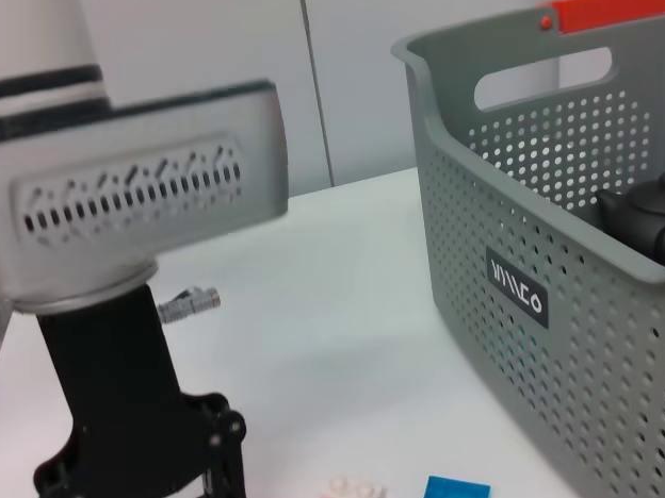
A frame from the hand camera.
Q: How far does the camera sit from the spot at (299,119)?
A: 68 centimetres.
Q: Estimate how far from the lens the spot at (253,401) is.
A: 42 centimetres.
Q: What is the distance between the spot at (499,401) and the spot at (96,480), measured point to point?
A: 23 centimetres.
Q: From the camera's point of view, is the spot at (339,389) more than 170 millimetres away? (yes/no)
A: Yes.
